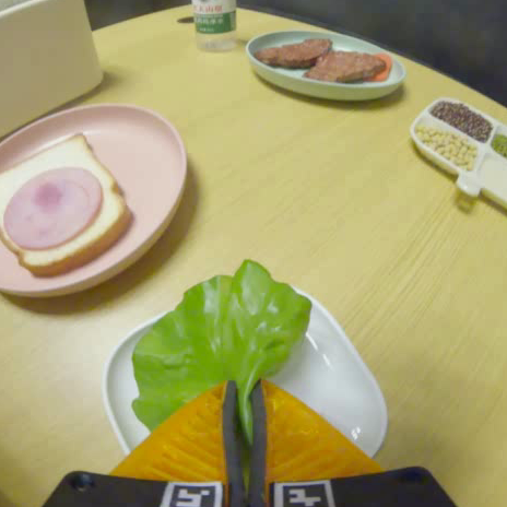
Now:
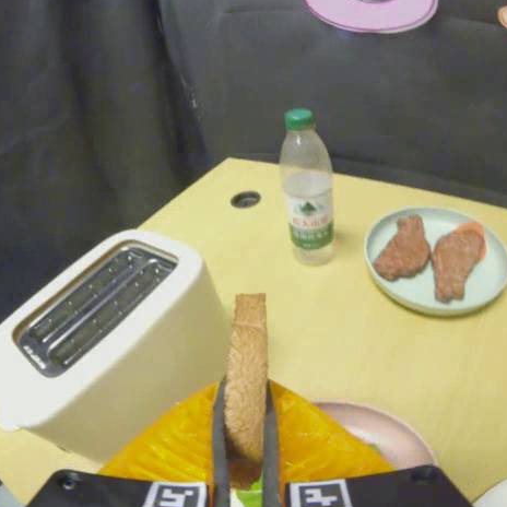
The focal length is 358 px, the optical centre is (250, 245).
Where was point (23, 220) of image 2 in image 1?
hidden
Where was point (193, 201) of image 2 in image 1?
[152, 18]
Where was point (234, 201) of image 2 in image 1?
[180, 20]
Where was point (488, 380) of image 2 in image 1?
[318, 163]
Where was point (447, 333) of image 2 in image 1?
[296, 117]
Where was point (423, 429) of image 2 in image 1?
[212, 177]
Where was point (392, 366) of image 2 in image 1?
[219, 124]
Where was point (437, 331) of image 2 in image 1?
[286, 113]
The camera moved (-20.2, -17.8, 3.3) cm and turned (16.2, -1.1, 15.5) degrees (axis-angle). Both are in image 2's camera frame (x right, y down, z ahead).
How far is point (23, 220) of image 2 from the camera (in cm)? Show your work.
Same point in image 1: hidden, so can't triangulate
Depth ≈ 61.8 cm
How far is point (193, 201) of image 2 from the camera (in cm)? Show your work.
Same point in image 1: (152, 18)
Lens distortion: too large to triangulate
Depth ≈ 67.4 cm
